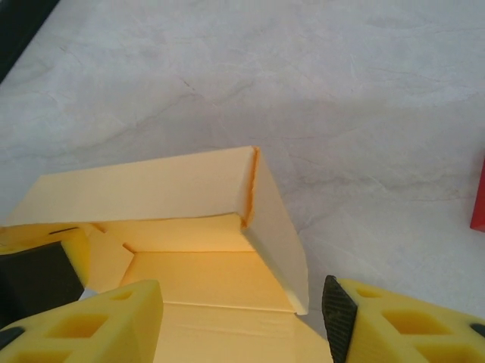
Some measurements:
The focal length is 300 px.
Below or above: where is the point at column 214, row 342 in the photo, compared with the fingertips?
below

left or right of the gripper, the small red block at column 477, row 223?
right

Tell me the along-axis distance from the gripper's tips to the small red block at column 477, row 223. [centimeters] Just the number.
9.7

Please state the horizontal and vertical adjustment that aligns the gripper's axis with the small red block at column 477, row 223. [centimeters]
right 15.7 / down 3.9

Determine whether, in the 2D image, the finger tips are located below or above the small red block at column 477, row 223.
below

